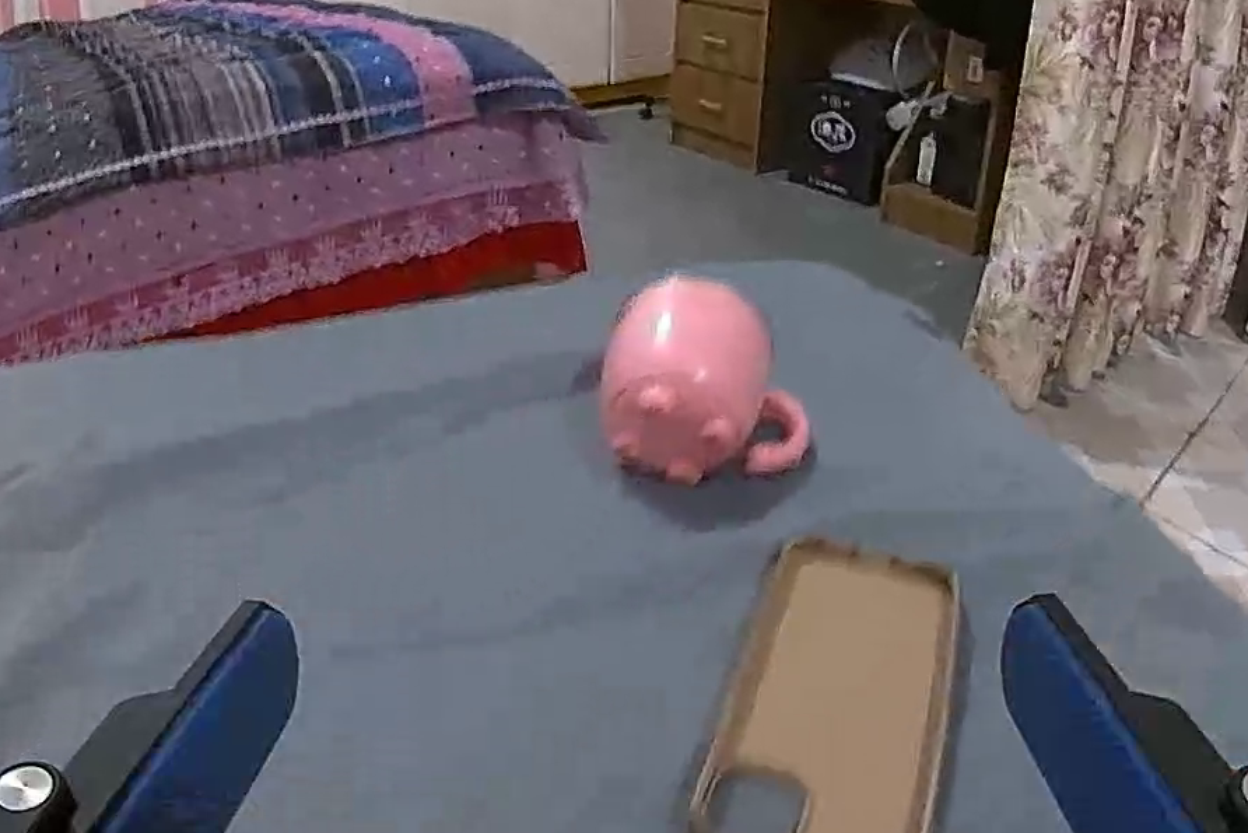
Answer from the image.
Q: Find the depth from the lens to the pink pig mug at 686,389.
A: 367 millimetres.
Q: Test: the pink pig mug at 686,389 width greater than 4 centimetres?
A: Yes.
